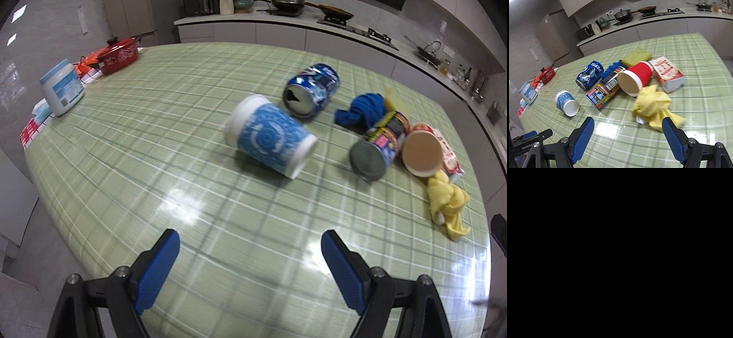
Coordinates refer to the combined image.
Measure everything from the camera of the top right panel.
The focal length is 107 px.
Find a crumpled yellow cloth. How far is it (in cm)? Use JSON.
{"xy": [652, 107], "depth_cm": 17.8}
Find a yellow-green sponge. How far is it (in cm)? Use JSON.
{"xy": [637, 57], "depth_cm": 35.2}
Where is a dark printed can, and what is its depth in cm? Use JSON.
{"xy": [604, 93], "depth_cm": 26.7}
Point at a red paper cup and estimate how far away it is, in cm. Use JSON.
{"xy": [635, 79], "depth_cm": 23.2}
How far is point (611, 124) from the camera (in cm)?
23.7
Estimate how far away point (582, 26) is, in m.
2.196
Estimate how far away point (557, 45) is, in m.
1.850
